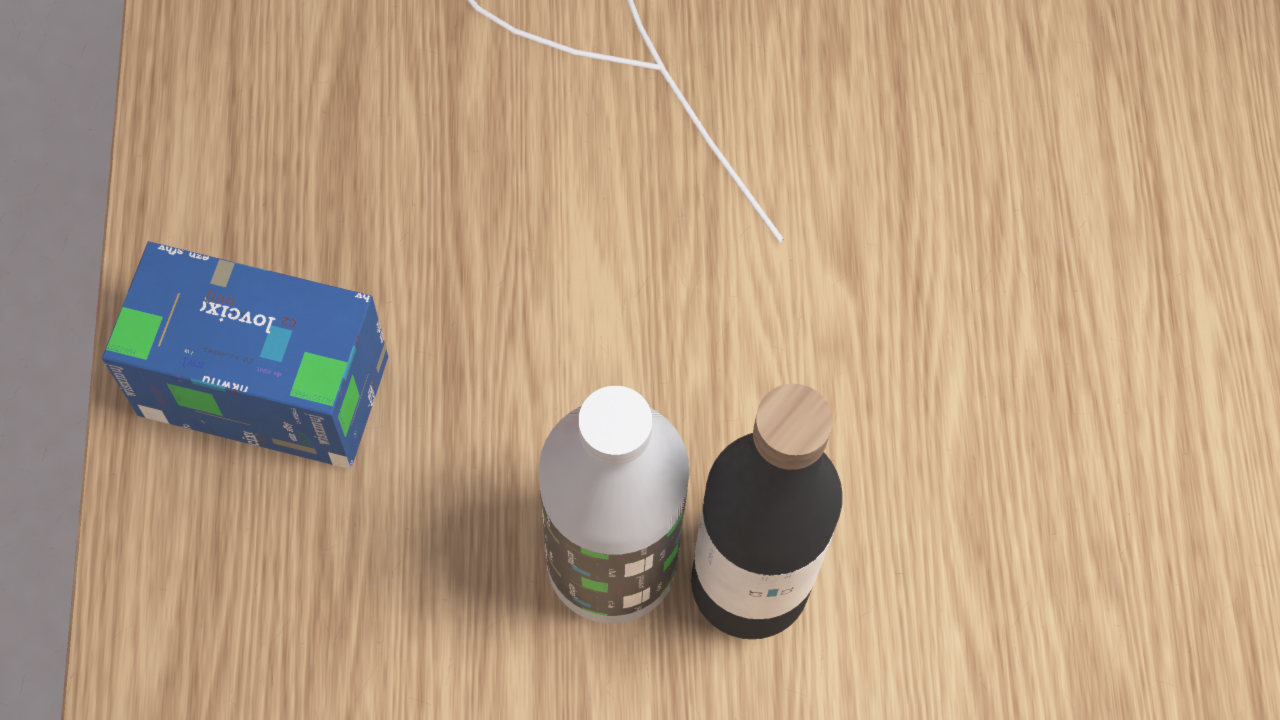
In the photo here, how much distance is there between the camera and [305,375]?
0.91 m

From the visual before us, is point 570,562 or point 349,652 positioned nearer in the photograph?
point 570,562

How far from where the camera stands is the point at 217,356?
3.002ft

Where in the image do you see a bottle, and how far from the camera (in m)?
(613, 505), 0.808 m

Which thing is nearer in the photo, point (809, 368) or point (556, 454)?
point (556, 454)

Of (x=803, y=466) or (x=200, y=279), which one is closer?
(x=803, y=466)

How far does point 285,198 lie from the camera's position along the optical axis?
1037mm

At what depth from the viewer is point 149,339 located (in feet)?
3.01

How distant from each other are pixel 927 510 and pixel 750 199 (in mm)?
196

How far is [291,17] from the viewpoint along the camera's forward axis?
1.08 metres

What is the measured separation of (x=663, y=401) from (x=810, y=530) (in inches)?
7.89

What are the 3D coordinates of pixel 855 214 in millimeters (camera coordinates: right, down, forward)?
(117, -79, 1041)

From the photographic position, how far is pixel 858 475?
3.226ft

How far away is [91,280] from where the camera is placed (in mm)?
1908

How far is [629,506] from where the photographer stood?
31.85 inches

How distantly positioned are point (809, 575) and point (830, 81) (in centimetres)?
32.7

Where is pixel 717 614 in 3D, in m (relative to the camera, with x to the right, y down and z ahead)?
(0.038, 0.124, 0.929)

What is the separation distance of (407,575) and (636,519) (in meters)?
0.19
